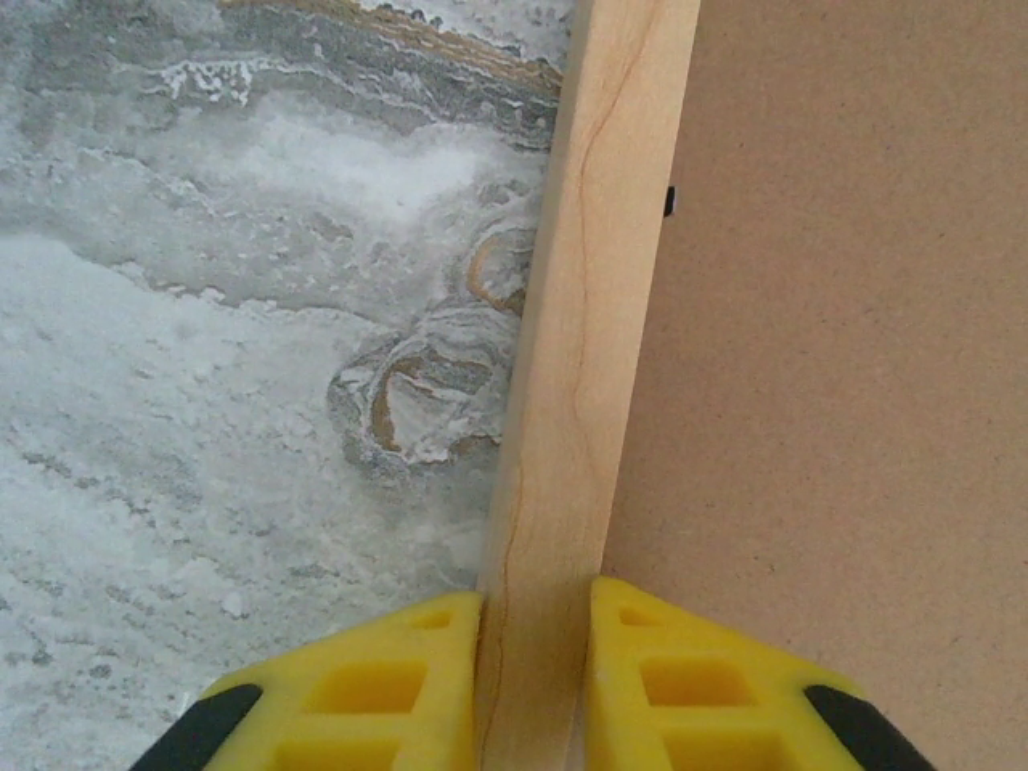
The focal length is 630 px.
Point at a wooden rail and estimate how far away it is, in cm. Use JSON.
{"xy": [587, 322], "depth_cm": 9.0}
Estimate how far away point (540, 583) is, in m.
0.092
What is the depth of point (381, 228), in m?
0.096
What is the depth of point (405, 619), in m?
0.079
